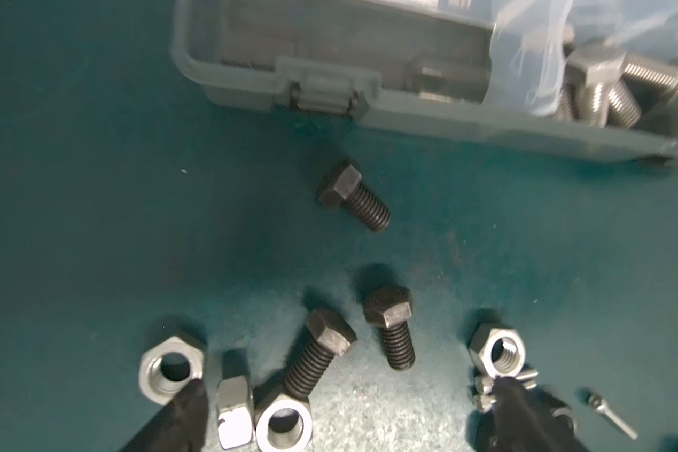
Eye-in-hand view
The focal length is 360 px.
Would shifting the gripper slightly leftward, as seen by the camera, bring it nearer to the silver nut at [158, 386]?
Yes.
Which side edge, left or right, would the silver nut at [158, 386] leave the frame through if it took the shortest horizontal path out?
Left.
